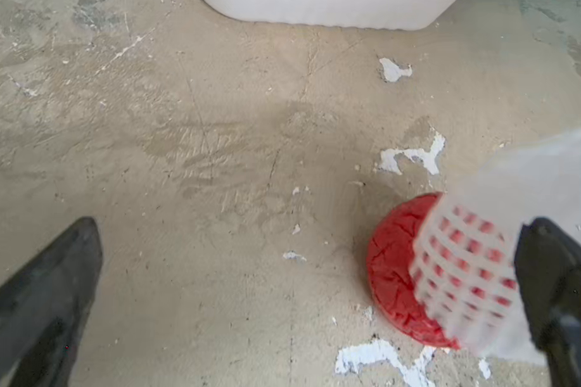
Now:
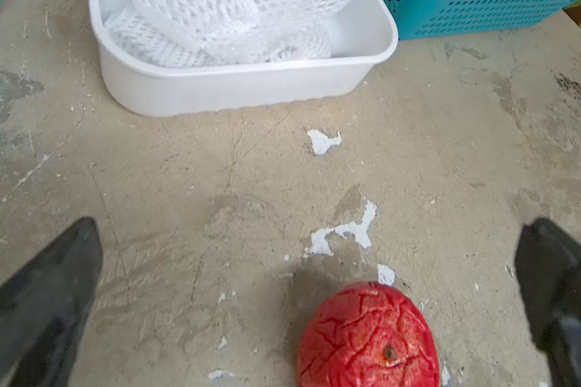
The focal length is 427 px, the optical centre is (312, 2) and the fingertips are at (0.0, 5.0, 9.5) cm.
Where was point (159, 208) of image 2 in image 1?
[240, 101]
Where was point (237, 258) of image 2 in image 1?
[310, 158]
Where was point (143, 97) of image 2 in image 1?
out of view
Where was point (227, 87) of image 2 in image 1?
out of view
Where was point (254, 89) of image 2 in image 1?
[333, 7]
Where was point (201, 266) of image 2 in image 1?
[278, 160]
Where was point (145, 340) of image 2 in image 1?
[226, 212]
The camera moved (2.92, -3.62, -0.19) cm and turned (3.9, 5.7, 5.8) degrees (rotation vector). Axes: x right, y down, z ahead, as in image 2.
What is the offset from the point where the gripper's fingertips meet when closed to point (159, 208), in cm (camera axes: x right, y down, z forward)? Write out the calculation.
In image 1: (240, 101)
Lens distortion: small, but non-square pixels can throw off triangulation
Depth by eye: about 26.4 cm
Right of the camera: about -9.4 cm
Down from the camera: about 11.9 cm
From the fingertips = (right, down, depth) - fingertips = (-9.4, 11.9, 26.4) - (0.0, 5.0, 9.5) = (-9.4, 6.9, 16.9) cm
If I closed now, would that point be between the fingertips? no
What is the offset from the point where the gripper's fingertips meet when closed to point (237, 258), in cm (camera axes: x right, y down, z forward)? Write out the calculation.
In image 1: (310, 158)
Lens distortion: small, but non-square pixels can throw off triangulation
Depth by eye: about 26.1 cm
Right of the camera: about -4.6 cm
Down from the camera: about 14.6 cm
From the fingertips = (right, down, depth) - fingertips = (-4.6, 14.6, 26.1) - (0.0, 5.0, 9.5) = (-4.6, 9.6, 16.6) cm
If I closed now, would that point be between the fingertips? no
